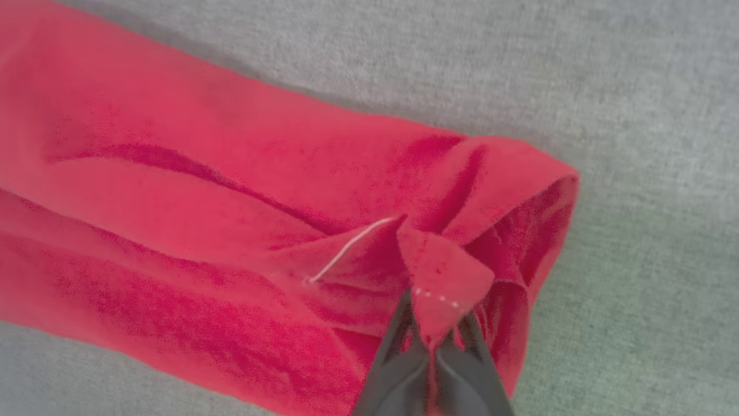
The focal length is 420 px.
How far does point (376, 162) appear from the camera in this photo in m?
0.131

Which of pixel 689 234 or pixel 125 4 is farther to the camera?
pixel 125 4

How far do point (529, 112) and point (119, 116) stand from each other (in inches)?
5.24

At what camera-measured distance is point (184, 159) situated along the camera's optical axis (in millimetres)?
146

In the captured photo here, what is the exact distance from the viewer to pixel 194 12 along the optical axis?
0.164m

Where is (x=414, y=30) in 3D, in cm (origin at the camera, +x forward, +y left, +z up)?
(13.9, -1.5, 5.8)

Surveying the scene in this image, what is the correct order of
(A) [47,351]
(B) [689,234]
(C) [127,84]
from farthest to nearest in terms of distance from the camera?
(A) [47,351] → (C) [127,84] → (B) [689,234]

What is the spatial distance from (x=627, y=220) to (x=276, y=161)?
110 millimetres

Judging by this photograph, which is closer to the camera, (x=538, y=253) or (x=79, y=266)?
(x=538, y=253)

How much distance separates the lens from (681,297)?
116 mm

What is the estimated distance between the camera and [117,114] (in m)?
0.150

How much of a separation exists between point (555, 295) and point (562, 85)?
66 millimetres

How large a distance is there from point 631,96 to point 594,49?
18 millimetres

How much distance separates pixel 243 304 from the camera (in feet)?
0.517

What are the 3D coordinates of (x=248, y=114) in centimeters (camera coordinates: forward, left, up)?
(14.2, 3.8, 3.0)

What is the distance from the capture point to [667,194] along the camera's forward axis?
11.6 centimetres

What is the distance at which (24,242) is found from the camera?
18.6 centimetres

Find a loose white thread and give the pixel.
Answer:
(343, 250)
